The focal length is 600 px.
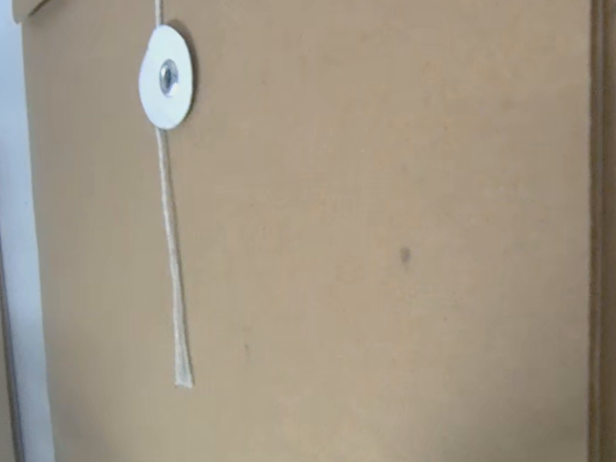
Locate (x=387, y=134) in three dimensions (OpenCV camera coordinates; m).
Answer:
(0.017, -0.017, 0.120)

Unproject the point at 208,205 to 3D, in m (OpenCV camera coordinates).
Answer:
(-0.024, -0.005, 0.170)

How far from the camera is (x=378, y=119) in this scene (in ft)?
0.400

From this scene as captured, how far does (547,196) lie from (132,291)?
0.150 meters

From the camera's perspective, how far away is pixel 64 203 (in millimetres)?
248

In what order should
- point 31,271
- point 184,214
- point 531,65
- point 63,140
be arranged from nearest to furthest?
point 531,65 → point 184,214 → point 63,140 → point 31,271

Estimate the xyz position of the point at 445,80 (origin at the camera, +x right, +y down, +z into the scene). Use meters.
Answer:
(0.026, -0.025, 0.109)

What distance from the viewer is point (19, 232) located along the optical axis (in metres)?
0.294

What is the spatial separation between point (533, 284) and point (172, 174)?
4.76 inches

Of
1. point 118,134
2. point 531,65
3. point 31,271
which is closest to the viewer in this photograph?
point 531,65

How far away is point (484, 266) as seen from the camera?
100mm

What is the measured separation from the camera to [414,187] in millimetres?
114

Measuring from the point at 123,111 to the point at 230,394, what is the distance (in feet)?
0.310

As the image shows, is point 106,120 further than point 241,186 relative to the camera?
Yes

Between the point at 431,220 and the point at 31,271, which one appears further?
the point at 31,271

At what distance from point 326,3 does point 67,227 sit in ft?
0.498

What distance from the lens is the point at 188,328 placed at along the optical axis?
0.586 ft

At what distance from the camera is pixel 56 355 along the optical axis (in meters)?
0.258

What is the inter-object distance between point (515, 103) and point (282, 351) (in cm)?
7.9

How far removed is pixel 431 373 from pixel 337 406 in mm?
29

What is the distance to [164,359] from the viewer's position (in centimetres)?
19.0

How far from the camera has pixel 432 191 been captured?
0.110 meters

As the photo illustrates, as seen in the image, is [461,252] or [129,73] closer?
[461,252]
